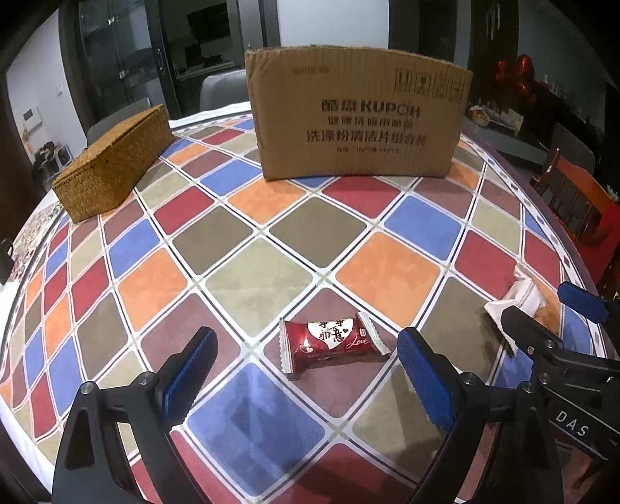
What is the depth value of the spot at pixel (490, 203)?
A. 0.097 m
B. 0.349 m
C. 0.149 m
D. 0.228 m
D. 0.228 m

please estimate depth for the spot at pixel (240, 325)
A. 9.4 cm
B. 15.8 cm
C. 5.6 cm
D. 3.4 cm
B. 15.8 cm

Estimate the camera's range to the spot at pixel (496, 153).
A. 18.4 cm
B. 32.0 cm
B. 32.0 cm

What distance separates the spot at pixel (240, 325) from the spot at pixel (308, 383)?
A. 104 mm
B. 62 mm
B. 62 mm

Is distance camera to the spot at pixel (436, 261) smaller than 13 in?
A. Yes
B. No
A. Yes

